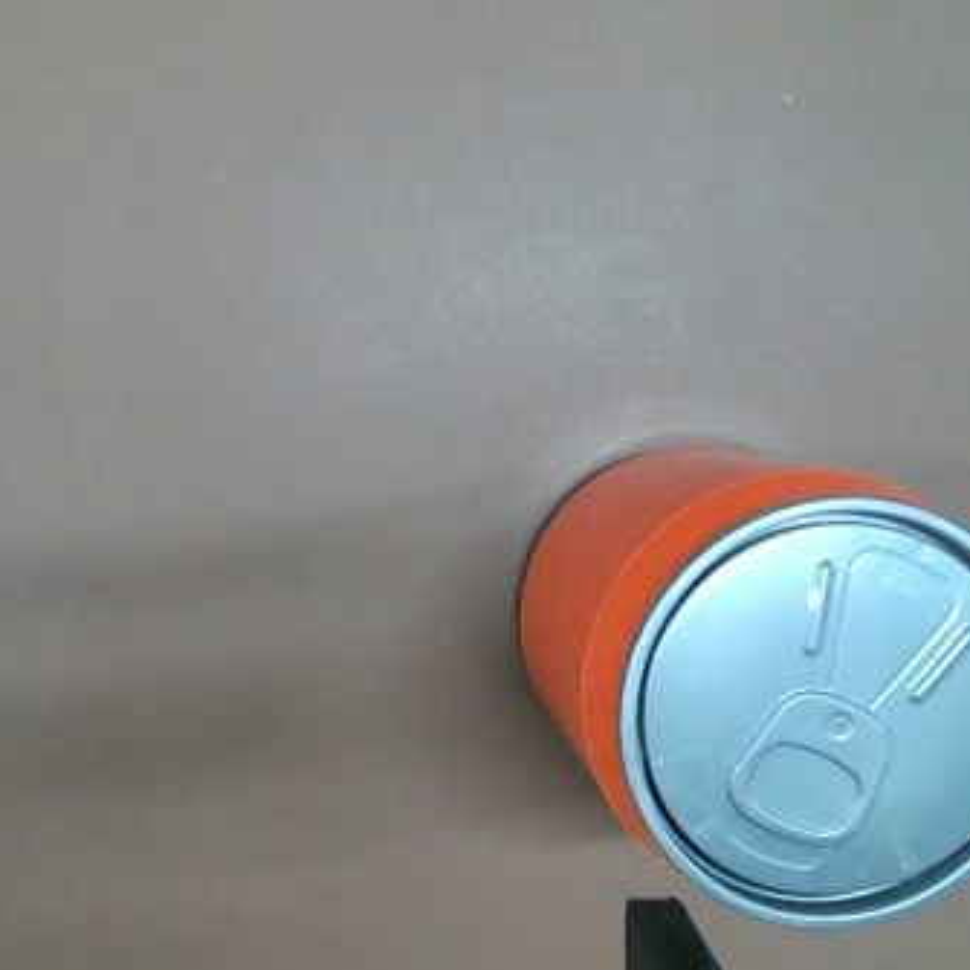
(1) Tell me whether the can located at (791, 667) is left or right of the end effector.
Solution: Right
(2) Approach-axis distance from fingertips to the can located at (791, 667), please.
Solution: 9.8 in
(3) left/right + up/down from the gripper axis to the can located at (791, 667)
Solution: Right: 6.7 in, down: 1.1 in
